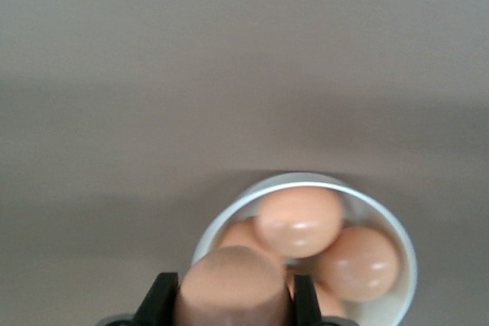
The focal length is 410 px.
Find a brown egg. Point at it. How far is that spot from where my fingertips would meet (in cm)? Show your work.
Where the fingertips would meet: pixel (237, 296), depth ≈ 16.4 cm
Brown egg: pixel (298, 222), depth ≈ 21.2 cm
Forward = object depth − fingertip depth = 21.2 − 16.4 = 4.8 cm
Right of the fingertips ≈ 2.8 cm
Down from the fingertips ≈ -2.1 cm
Distance = √(forward² + right² + down²) = √(4.8² + 2.8² + (-2.1)²) = 5.9 cm
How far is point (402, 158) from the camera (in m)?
0.246
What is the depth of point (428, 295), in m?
0.274
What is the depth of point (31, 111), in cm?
24.1
